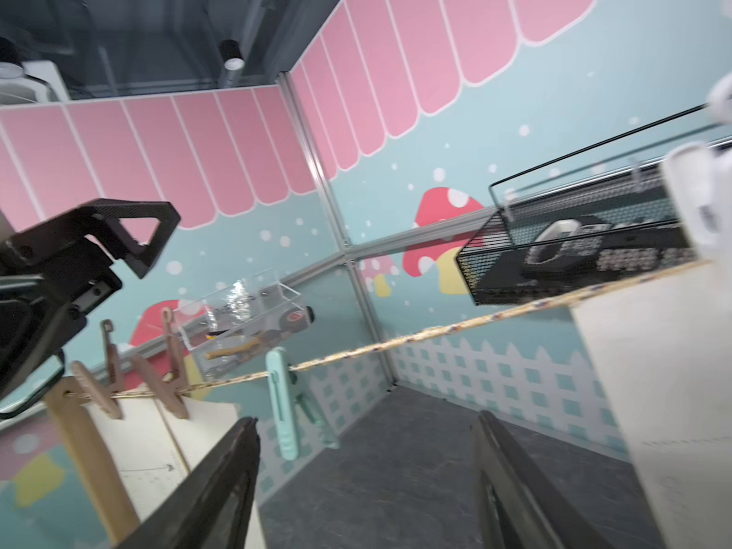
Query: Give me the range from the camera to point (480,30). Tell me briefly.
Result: I'd estimate 19.7 inches.
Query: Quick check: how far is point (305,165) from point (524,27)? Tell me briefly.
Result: Roughly 24.9 inches.
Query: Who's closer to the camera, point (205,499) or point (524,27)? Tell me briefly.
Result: It's point (205,499).
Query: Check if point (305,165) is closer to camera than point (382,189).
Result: no
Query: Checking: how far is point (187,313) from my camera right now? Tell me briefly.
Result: 27.8 inches from the camera.
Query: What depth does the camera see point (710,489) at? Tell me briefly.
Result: Maybe 6.0 inches.
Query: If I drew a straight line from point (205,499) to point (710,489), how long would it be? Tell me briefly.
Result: 8.7 inches or so.
